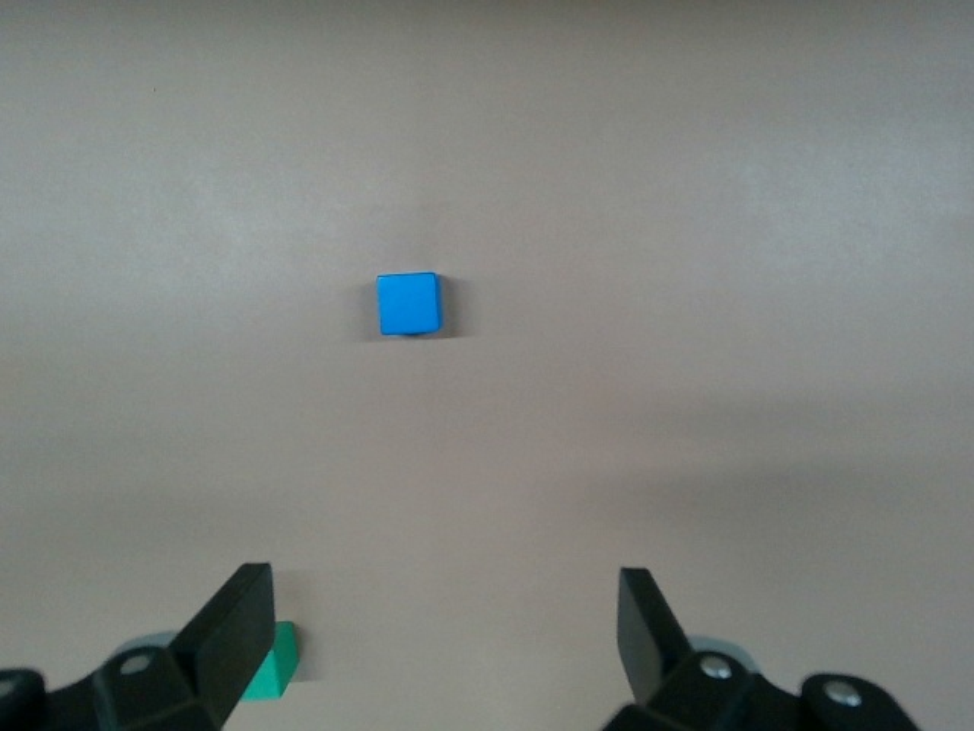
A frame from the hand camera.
- I need the width of the bright blue cube at (411, 311). Give it in mm. Use a full sentence.
- Side to side, the width of the bright blue cube at (411, 311) is about 50 millimeters.
- If I'm looking through this camera, how far away is the bright blue cube at (411, 311)? Give it in mm. Use a full sentence.
- The bright blue cube at (411, 311) has a depth from the camera of 486 millimeters.
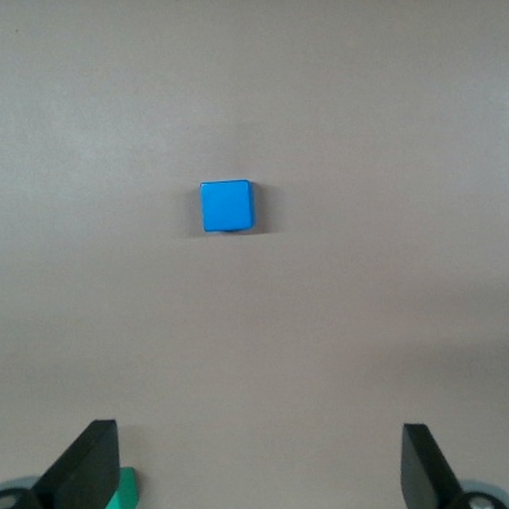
- If I'm looking through this camera, how far away is the bright blue cube at (228, 204)? Give it in mm. Use a full sentence.
- The bright blue cube at (228, 204) has a depth from the camera of 484 millimeters.
